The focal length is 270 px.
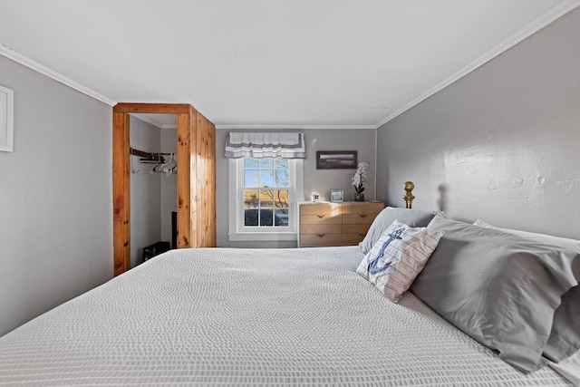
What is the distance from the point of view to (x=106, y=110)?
2967 mm

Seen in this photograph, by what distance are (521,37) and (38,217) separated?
3.54m

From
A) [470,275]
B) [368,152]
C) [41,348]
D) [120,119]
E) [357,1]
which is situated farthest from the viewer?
[368,152]

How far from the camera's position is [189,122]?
307cm

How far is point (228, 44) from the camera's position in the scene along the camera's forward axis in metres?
1.74

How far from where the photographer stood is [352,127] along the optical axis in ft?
13.5

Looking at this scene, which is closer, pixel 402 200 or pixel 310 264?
pixel 310 264

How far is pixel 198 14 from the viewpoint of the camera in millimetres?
1441

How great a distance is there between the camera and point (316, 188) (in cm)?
418

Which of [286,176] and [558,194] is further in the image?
[286,176]

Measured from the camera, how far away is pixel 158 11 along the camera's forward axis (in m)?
1.42

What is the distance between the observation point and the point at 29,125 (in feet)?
6.81

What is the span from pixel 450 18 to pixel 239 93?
1815 millimetres

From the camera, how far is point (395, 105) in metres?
3.08

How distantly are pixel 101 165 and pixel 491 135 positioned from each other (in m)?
3.51

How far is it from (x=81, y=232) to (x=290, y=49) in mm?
2525

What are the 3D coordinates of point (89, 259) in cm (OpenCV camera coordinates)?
(-199, 66, 270)

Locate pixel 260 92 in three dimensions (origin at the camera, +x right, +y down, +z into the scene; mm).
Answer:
(-285, -975, 2641)

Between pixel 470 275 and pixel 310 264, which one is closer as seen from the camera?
pixel 470 275

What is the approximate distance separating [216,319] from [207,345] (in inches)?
7.4

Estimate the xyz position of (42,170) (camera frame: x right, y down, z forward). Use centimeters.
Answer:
(-198, -18, 218)

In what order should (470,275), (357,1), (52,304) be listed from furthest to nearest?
(52,304), (357,1), (470,275)

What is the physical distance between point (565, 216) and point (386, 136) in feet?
8.47
